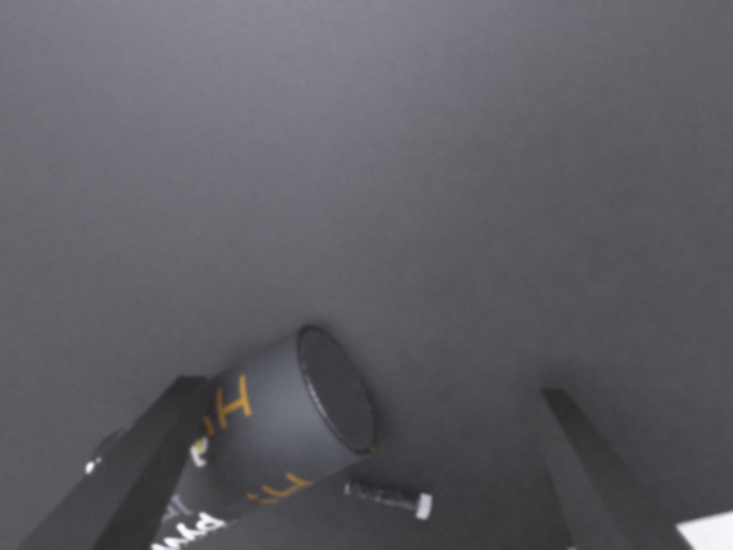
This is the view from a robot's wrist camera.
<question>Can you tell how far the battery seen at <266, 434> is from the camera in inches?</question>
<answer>Roughly 4.9 in from the viewpoint.</answer>
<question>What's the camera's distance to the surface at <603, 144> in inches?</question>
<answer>Looks like 5.1 in.</answer>
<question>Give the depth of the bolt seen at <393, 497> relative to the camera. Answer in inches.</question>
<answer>Looks like 6.5 in.</answer>
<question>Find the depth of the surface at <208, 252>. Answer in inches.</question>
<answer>I'd estimate 5.7 in.</answer>
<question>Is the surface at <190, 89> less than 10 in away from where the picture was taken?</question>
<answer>Yes</answer>
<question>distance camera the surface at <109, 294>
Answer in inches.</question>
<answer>5.9 in or so.</answer>
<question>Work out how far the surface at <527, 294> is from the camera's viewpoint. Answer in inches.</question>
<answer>Roughly 5.7 in.</answer>
